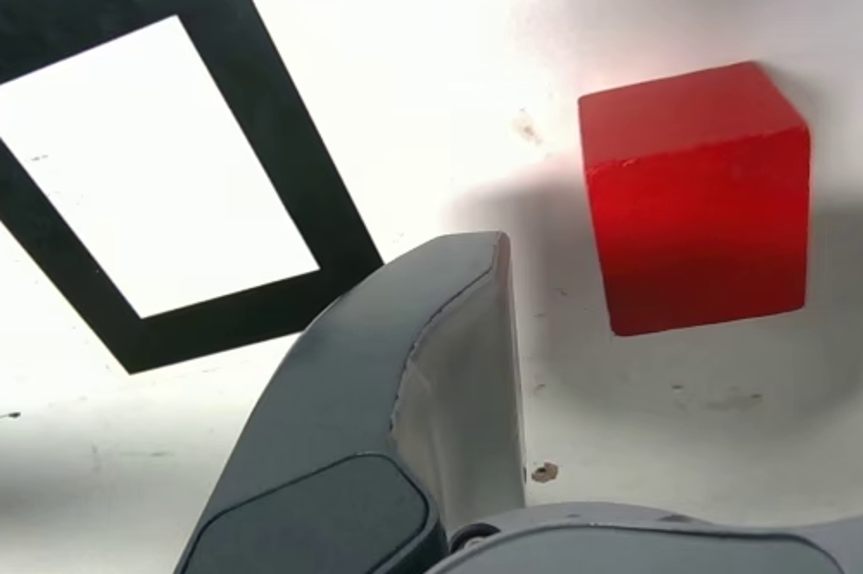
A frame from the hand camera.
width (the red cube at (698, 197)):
3.9 cm
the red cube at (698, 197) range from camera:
12.3 cm
